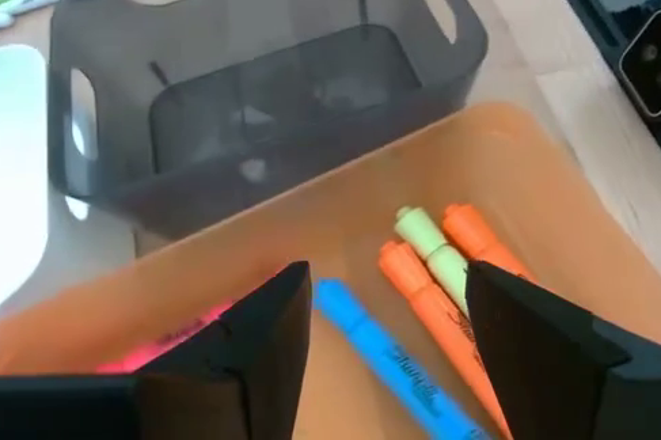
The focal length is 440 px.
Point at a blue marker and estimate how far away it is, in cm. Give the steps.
Pixel: (432, 406)
Endpoints: (381, 380), (407, 356)
Size in the image = sqrt((407 - 381)**2 + (380 - 356)**2) = 35 px
Actual size ~ 1.6 cm
Distance = focal length * actual size / size in the image = 440 * 1.6 / 35 = 20.1 cm
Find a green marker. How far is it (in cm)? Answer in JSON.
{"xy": [417, 228], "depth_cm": 22.0}
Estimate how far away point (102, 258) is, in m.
0.21
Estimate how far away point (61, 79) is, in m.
0.21
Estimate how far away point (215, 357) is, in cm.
6.2
